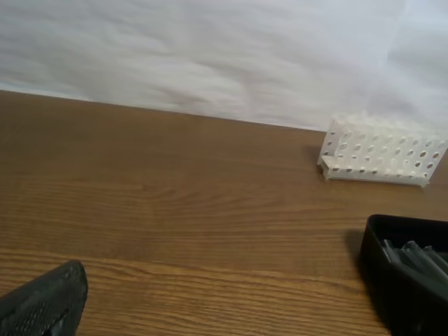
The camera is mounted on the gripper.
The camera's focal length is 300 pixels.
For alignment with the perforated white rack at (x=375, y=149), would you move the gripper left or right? Right
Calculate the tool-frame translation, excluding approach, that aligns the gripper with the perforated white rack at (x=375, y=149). Right: 7.8 inches, down: 4.2 inches
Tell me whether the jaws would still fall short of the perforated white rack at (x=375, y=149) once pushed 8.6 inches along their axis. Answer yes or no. Yes
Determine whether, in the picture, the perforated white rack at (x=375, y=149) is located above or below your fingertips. Above
